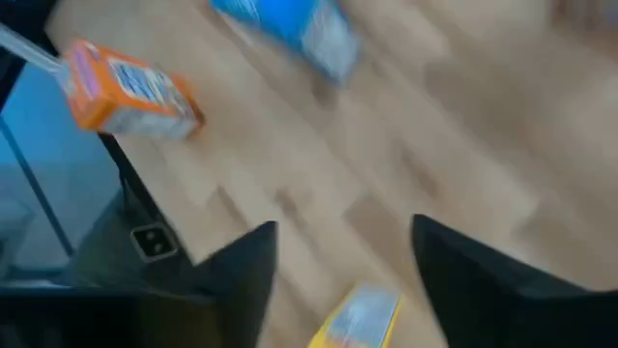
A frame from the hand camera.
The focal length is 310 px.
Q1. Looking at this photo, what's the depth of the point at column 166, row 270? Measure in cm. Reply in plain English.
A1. The distance from the camera to the point at column 166, row 270 is 35.8 centimeters.

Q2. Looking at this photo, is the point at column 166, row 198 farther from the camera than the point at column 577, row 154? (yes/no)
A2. yes

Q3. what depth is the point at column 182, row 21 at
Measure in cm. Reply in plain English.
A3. The point at column 182, row 21 sits 38.5 centimeters from the camera.

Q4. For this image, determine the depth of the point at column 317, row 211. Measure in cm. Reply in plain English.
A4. The range from the camera to the point at column 317, row 211 is 32.0 centimeters.

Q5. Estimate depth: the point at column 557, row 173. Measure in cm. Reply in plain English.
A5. The camera depth at the point at column 557, row 173 is 24.0 centimeters.

